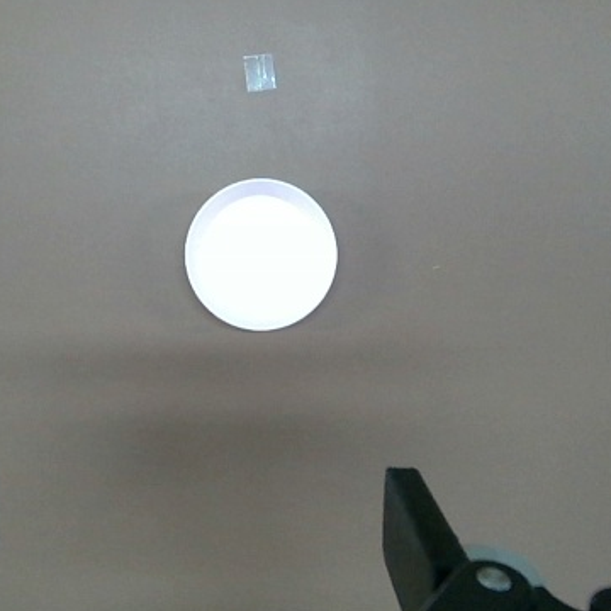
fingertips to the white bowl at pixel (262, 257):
0.033 meters to the right, then 0.006 meters up, then 0.394 meters forward
